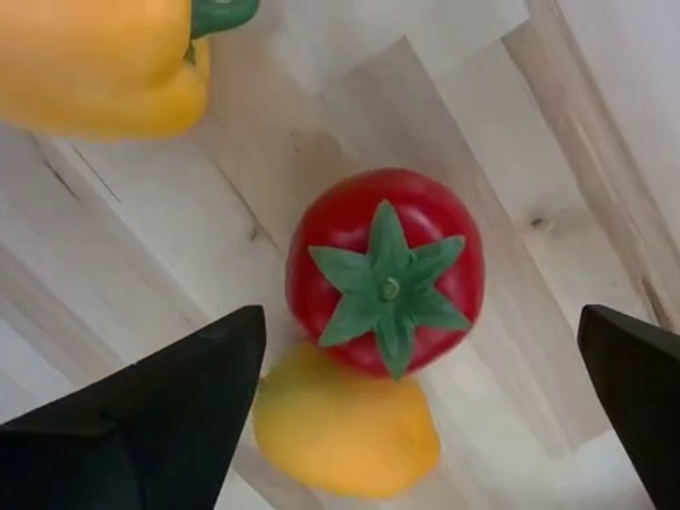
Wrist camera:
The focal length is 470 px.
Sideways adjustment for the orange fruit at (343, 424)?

About 2.8 cm left.

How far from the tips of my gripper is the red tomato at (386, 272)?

My estimate: 3.7 cm.

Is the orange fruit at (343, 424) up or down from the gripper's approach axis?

The gripper should go down.

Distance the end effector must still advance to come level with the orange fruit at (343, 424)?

That'd be 4.0 cm.

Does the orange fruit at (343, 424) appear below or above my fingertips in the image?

In the image, the orange fruit at (343, 424) is below the fingertips.

